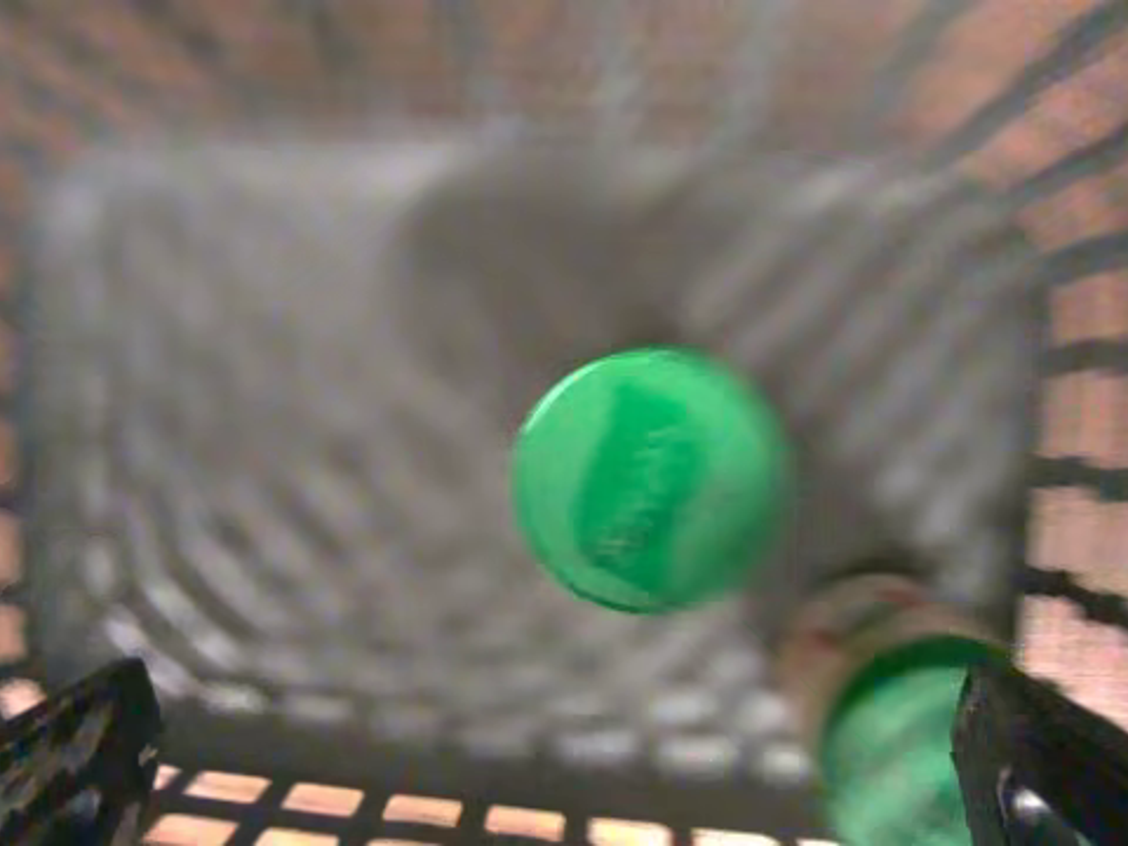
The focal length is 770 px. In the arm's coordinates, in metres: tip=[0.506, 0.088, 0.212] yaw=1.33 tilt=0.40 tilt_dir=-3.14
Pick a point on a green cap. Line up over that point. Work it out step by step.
Green cap: at (649, 461)
Where the gripper would land: (608, 540)
Offset right in the image ~ 0.011 m
Offset up in the image ~ 0.020 m
Image right, in the arm's axes = (cos(yaw), sin(yaw)) = (cos(1.33), sin(1.33)) = (0.238, 0.971)
Image up, in the arm's axes = (-sin(yaw), cos(yaw)) = (-0.971, 0.238)
Move = offset right * image right + offset up * image up = 0.011 * (0.238, 0.971) + 0.020 * (-0.971, 0.238) = (-0.017, 0.015) m
New position = tip + move = (0.506, 0.088) + (-0.017, 0.015) = (0.489, 0.103) m
Length of the move = sqrt((-0.017)**2 + 0.015**2) = 0.023 m
Already lined up (within 0.02 m)? 0.023 >= 0.02, so no
